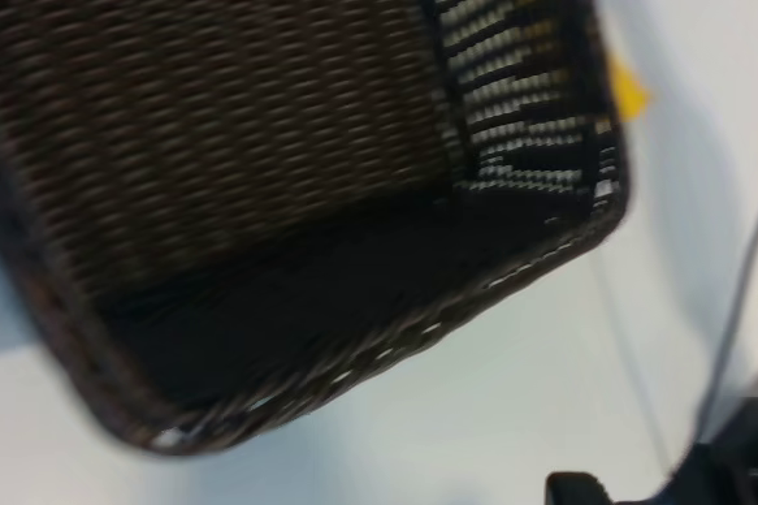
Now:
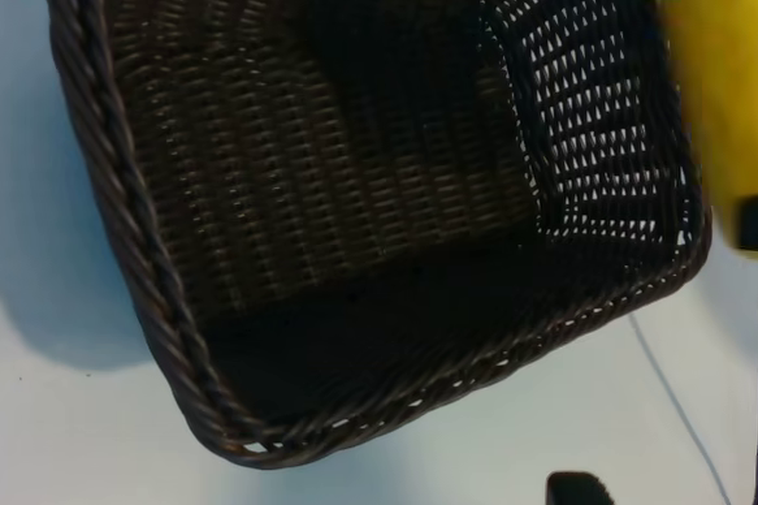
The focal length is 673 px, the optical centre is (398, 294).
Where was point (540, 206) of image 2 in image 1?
[458, 158]
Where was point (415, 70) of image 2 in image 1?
[320, 11]
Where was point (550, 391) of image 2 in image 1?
[474, 346]
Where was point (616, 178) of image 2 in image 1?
[534, 127]
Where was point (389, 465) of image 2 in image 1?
[315, 435]
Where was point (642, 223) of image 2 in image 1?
[565, 173]
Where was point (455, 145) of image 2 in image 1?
[367, 93]
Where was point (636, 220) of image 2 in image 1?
[558, 171]
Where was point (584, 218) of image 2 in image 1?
[503, 170]
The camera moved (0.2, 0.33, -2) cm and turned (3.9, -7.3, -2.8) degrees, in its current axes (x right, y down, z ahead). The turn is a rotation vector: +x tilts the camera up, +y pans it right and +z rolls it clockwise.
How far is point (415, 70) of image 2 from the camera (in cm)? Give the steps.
Same point in image 1: (320, 11)
Lens distortion: small
With the camera's turn undone = (320, 11) rotated by (-3.9, 7.3, 2.8) degrees = (419, 64)
Shift in y = 64 - 70 = -6 px, too small to triangulate
Estimated depth ≈ 37.6 cm
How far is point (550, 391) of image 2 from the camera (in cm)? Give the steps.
Same point in image 1: (474, 346)
Lens distortion: small
With the camera's turn undone = (474, 346) rotated by (-3.9, 7.3, 2.8) degrees = (560, 400)
Shift in x = 560 - 550 = 10 px
Pixels from centre = 560 - 398 = 162 px
Depth = (focal length · move right - pixels from centre · move ahead) / shift = (673 · 0.2 - 162 · (-2)) / 10 = (134.6 - (-324)) / 10 = 458.6 / 10 = 45.9 cm
